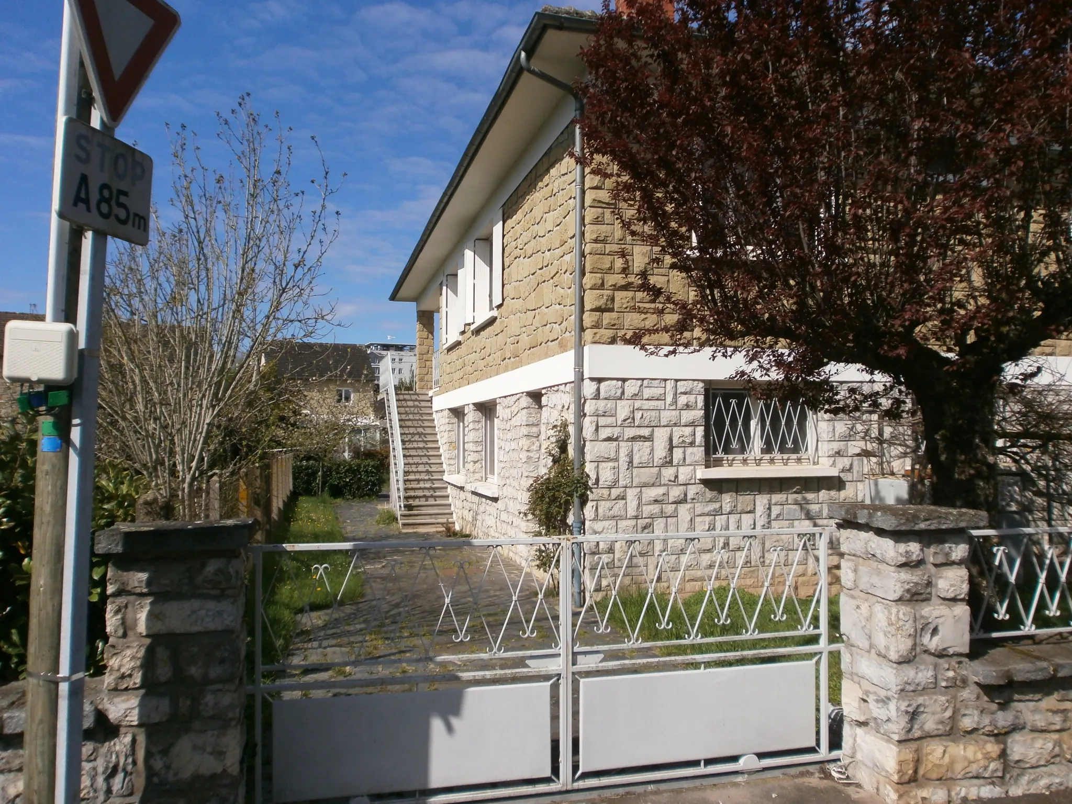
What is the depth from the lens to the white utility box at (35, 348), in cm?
261.3
